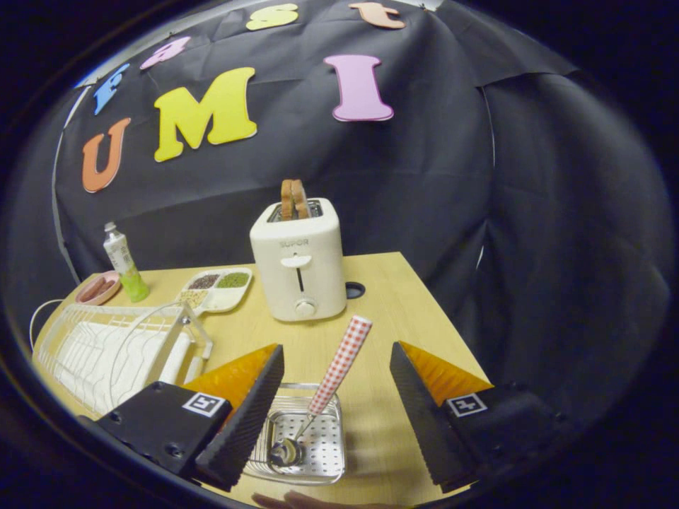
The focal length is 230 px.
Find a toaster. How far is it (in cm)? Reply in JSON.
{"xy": [298, 253], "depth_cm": 29.2}
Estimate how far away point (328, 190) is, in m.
0.575
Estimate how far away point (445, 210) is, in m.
0.631
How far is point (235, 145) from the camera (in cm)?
48.1
